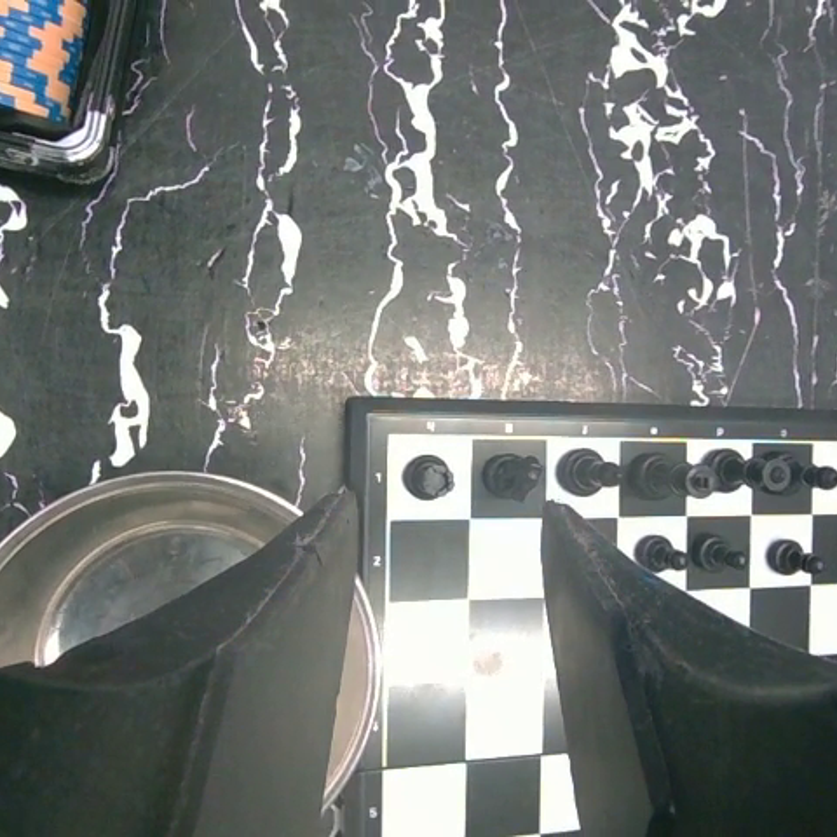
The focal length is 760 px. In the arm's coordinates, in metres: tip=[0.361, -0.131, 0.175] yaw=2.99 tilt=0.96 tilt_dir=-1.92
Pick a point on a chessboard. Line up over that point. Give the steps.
Chessboard: at (827, 532)
Spot straight below the gripper: (344, 489)
Gap right in the picture ≈ 0.212 m
Gap up in the picture ≈ -0.020 m
Picture right, in the arm's axes = (cos(yaw), sin(yaw)) = (cos(2.99), sin(2.99)) = (-0.989, 0.151)
Picture up, in the arm's axes = (-sin(yaw), cos(yaw)) = (-0.151, -0.989)
Move = gap right × picture right + gap up × picture up = 0.212 × (-0.989, 0.151) + (-0.020) × (-0.151, -0.989) = (-0.207, 0.052) m
New position = tip + move = (0.361, -0.131) + (-0.207, 0.052) = (0.154, -0.079) m
Length of the move = √((-0.207)² + 0.052²) = 0.213 m
Lined up before the move (within 0.02 m)? 0.213 ≥ 0.02, so no
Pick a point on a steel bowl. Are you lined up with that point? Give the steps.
Steel bowl: at (119, 548)
Spot straight below the gripper: (344, 489)
Gap right in the picture ≈ -0.083 m
Gap up in the picture ≈ -0.022 m
Picture right, in the arm's axes = (cos(yaw), sin(yaw)) = (cos(2.99), sin(2.99)) = (-0.989, 0.151)
Picture up, in the arm's axes = (-sin(yaw), cos(yaw)) = (-0.151, -0.989)
Move = gap right × picture right + gap up × picture up = -0.083 × (-0.989, 0.151) + (-0.022) × (-0.151, -0.989) = (0.085, 0.009) m
New position = tip + move = (0.361, -0.131) + (0.085, 0.009) = (0.446, -0.122) m
Length of the move = √(0.085² + 0.009²) = 0.085 m
Lined up (within 0.02 m)? 0.085 ≥ 0.02, so no
